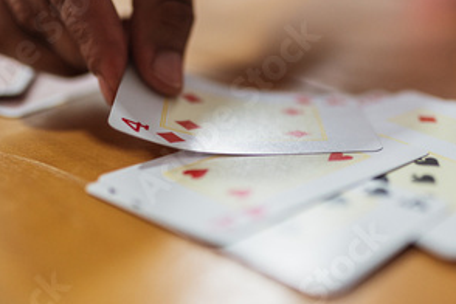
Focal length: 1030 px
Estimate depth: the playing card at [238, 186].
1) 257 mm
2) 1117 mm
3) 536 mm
1) 257 mm
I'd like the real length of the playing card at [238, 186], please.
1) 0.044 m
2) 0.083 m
2) 0.083 m
